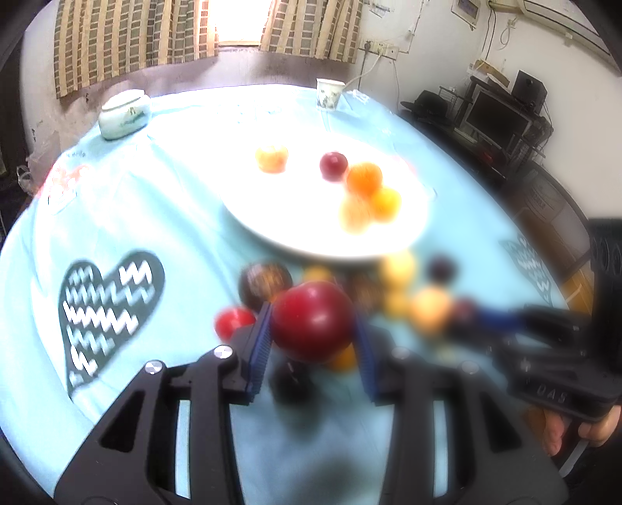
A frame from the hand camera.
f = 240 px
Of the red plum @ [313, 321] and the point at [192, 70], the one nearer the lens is the red plum @ [313, 321].
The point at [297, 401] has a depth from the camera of 13.5 cm.
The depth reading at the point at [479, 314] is 14.0 cm.
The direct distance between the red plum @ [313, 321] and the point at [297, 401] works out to 8.5 cm.
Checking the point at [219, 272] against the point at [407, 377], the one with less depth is the point at [407, 377].
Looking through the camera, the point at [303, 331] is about 9.2 cm away.
